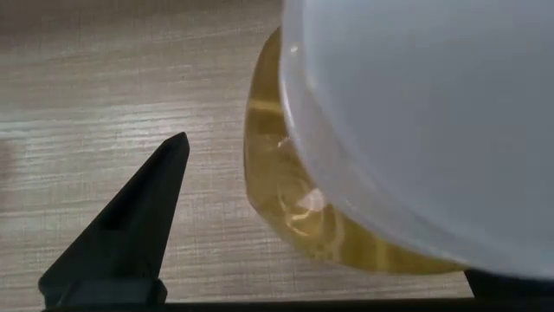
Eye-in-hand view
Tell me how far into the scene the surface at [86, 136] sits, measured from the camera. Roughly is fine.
Approx. 0.21 m
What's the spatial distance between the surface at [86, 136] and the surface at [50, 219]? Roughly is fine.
Approx. 0.07 m
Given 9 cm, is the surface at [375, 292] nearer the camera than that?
No
